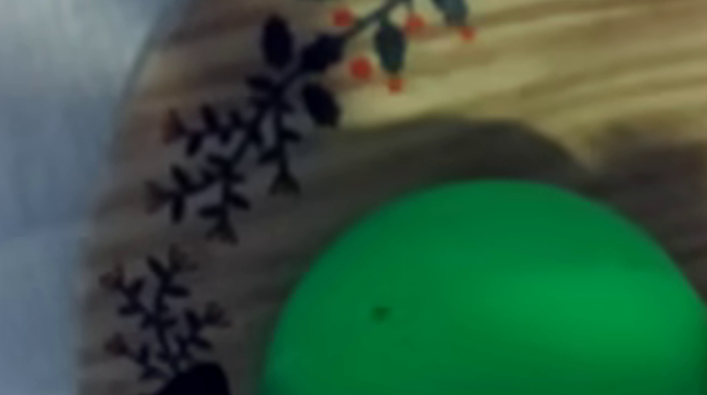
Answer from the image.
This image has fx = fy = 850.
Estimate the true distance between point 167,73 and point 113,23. 1.6cm
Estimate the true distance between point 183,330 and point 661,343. 8.9cm
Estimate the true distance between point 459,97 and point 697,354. 5.6cm
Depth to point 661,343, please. 10.7cm
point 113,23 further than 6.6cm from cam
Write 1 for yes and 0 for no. 1
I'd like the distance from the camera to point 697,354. 10.8cm
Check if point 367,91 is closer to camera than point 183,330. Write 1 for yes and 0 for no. 1
